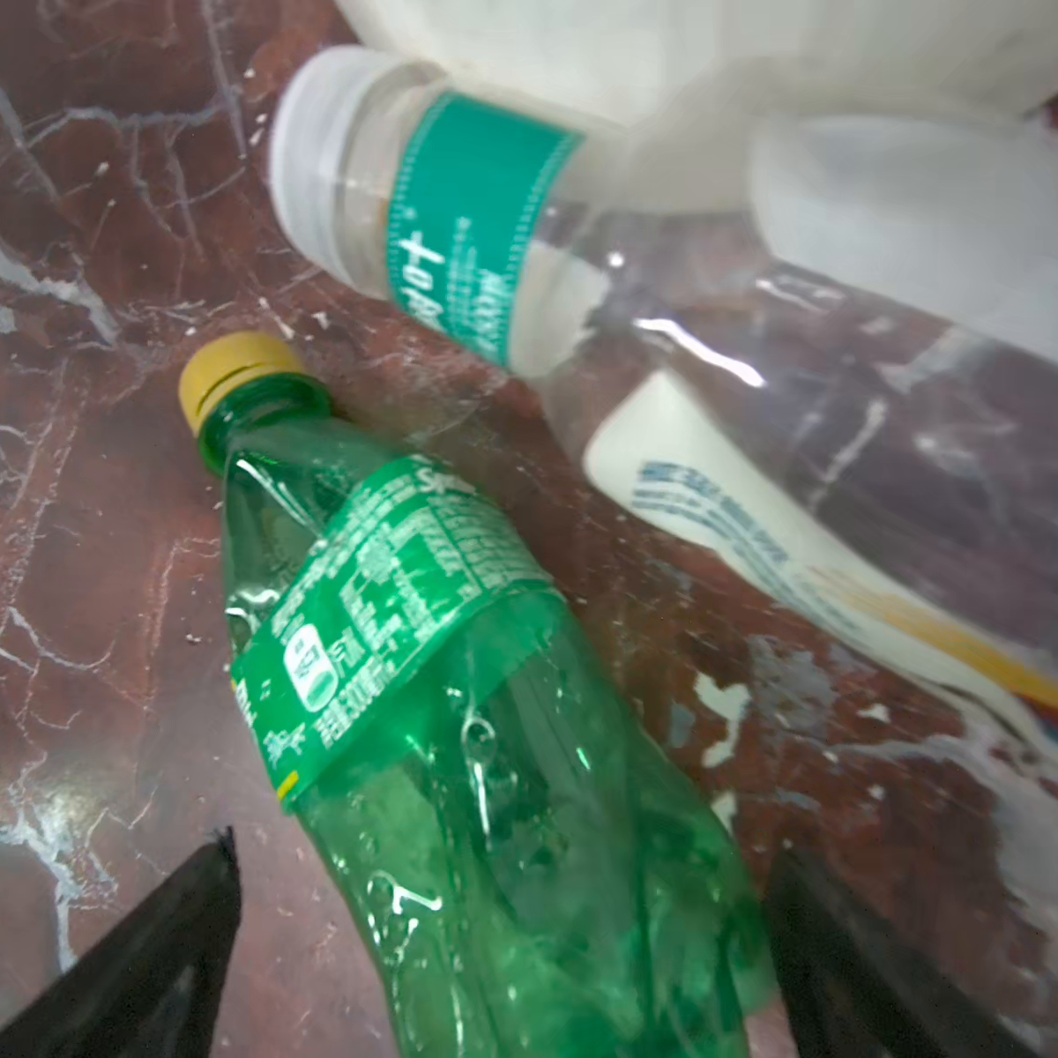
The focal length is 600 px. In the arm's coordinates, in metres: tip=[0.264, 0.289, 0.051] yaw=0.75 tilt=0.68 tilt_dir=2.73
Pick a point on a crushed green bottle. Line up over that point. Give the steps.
Crushed green bottle: pixel (448, 686)
Going straight down, the gripper lands at: (542, 803)
Gap right in the image ≈ -0.005 m
Gap up in the image ≈ 0.027 m
Image right, in the arm's axes = (cos(yaw), sin(yaw)) = (cos(0.75), sin(0.75)) = (0.732, 0.682)
Image up, in the arm's axes = (-sin(yaw), cos(yaw)) = (-0.682, 0.732)
Move = gap right × image right + gap up × image up = -0.005 × (0.732, 0.682) + 0.027 × (-0.682, 0.732) = (-0.022, 0.016) m
New position = tip + move = (0.264, 0.289) + (-0.022, 0.016) = (0.242, 0.305) m
Length of the move = √((-0.022)² + 0.016²) = 0.027 m
Lined up already (within 0.02 m)? 0.027 ≥ 0.02, so no
